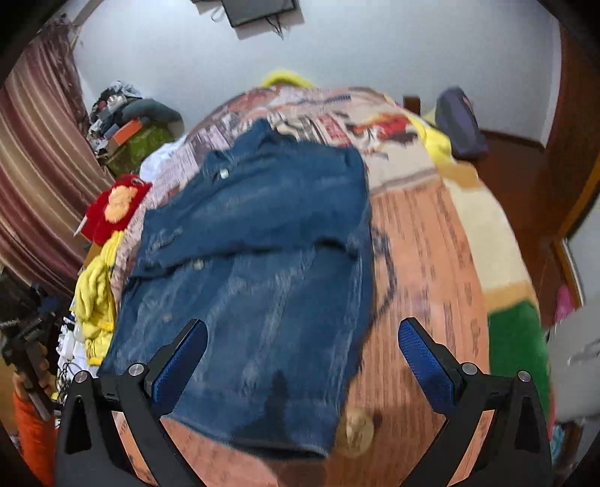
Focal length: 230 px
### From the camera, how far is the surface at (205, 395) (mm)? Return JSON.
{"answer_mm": 161}

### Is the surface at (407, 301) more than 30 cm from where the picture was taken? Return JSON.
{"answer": false}

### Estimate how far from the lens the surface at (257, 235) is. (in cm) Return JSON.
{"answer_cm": 31.1}

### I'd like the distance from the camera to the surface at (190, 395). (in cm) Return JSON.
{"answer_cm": 16.2}

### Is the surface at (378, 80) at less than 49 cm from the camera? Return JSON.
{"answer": false}

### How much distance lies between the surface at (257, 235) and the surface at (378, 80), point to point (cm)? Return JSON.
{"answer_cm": 142.2}

